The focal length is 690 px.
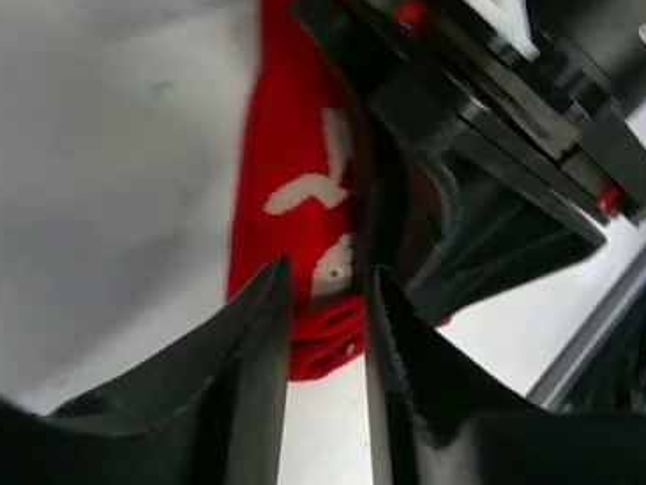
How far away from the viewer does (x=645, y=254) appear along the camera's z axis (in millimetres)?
445

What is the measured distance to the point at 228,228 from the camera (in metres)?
0.206

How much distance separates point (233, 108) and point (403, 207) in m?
0.058

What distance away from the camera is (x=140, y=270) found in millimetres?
188

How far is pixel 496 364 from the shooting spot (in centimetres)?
32.9

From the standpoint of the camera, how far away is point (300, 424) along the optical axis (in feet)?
0.791

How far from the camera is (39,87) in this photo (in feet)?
0.531

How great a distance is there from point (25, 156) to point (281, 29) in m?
0.081

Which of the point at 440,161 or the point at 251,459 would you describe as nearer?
the point at 251,459

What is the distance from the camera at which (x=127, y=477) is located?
53 mm

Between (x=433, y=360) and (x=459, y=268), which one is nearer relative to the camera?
(x=433, y=360)

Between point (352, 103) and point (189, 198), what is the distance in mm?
53

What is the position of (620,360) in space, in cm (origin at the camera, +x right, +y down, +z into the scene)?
(17.9, 7.1, 41.1)

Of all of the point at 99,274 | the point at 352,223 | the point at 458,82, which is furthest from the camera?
the point at 352,223

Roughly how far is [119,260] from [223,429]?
4.14 inches

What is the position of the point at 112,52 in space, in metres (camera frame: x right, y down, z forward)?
(-0.053, -0.048, 0.173)

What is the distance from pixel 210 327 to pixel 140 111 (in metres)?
0.093

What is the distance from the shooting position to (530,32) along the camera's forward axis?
136 mm

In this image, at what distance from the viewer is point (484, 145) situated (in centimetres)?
13.8

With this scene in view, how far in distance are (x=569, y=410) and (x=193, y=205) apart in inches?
10.56

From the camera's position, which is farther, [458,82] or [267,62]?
[267,62]

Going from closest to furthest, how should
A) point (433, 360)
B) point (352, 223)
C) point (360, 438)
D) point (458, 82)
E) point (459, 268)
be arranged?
point (433, 360) → point (458, 82) → point (459, 268) → point (352, 223) → point (360, 438)

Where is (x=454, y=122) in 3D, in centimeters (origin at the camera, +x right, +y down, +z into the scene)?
(2.5, -2.3, 13.1)
